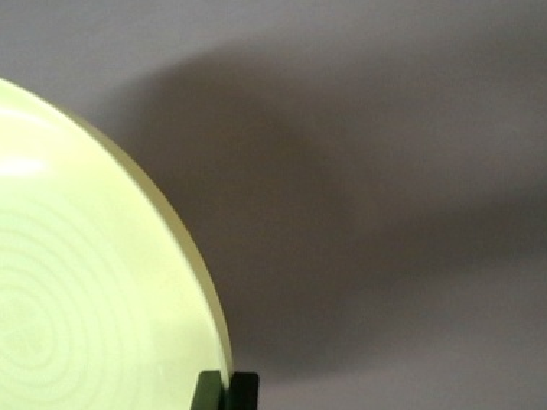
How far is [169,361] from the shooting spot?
0.580 ft

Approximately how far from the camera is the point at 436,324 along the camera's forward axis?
0.295 meters

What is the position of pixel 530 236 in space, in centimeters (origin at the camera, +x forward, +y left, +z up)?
(26.8, -12.3, -1.5)

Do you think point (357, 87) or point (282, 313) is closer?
point (357, 87)

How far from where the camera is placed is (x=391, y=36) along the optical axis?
25.8cm

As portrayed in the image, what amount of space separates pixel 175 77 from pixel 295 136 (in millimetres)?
70

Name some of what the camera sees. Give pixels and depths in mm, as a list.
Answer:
- yellow plate (6, 289): 192 mm

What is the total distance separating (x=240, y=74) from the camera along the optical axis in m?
0.280

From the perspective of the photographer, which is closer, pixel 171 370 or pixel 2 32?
pixel 171 370

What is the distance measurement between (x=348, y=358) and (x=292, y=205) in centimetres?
9.6

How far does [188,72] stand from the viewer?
0.286 meters

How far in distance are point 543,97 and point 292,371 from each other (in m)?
0.199

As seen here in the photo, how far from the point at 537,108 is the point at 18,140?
0.217 meters

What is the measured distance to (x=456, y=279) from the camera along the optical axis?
0.927 feet

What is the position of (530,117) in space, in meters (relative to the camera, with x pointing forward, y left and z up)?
(0.256, -0.118, 0.040)

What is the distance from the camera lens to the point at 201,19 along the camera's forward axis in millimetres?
276

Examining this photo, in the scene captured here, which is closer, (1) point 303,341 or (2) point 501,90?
(2) point 501,90

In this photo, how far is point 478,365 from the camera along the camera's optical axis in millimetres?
297
